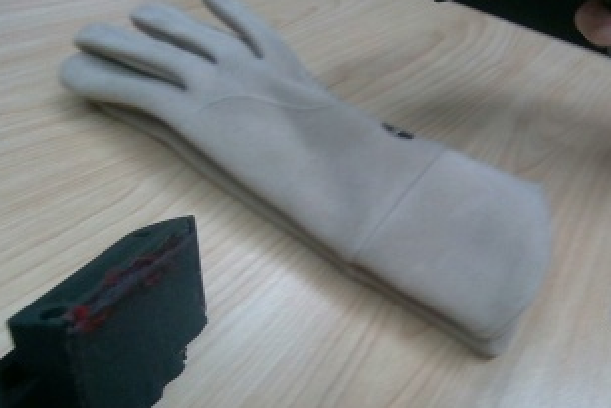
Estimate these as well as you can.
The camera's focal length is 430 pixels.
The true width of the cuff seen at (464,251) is 2 in.
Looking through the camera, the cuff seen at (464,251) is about 6 in away.
